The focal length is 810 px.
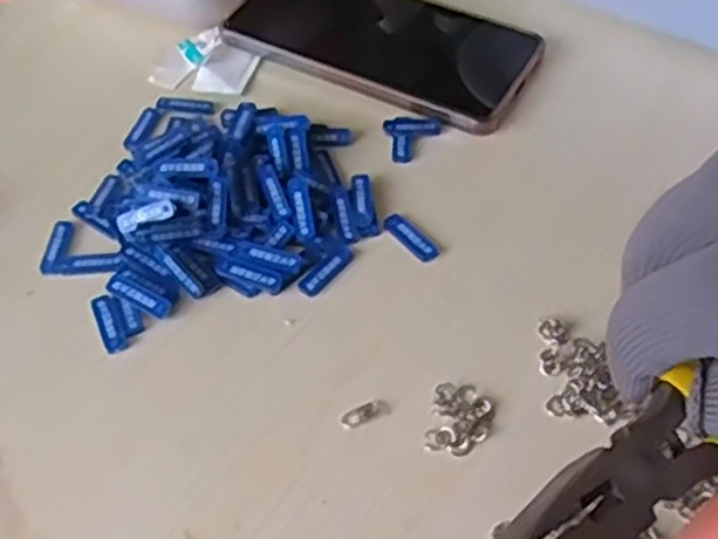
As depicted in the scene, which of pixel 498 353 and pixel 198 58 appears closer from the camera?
pixel 498 353

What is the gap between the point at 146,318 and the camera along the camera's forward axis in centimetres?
34.2

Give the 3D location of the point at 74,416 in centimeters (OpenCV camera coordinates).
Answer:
(-11.2, 5.8, 31.7)

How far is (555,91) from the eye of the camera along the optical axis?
416mm

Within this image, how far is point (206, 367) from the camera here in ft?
1.08

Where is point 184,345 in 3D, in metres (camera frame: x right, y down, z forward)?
(-0.073, 0.031, 0.335)

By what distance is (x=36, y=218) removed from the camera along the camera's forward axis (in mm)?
380

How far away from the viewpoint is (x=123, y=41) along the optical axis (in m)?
0.46

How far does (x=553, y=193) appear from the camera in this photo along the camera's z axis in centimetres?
36.7

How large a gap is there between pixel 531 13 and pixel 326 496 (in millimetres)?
300

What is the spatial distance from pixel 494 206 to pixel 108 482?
0.20 metres

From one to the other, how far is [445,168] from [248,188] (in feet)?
0.31

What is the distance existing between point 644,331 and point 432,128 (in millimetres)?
252

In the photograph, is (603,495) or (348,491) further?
(348,491)

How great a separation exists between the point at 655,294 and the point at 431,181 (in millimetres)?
219

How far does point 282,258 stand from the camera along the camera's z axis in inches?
13.87

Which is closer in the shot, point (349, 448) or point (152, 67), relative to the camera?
point (349, 448)

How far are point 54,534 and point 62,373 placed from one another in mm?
68

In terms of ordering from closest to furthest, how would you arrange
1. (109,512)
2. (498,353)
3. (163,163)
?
(109,512) → (498,353) → (163,163)

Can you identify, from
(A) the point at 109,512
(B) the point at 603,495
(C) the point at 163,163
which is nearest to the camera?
(B) the point at 603,495

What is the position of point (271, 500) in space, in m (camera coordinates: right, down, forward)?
(-0.032, 0.084, 0.294)

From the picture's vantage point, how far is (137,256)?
35.3cm

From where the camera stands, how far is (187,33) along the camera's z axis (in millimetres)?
464
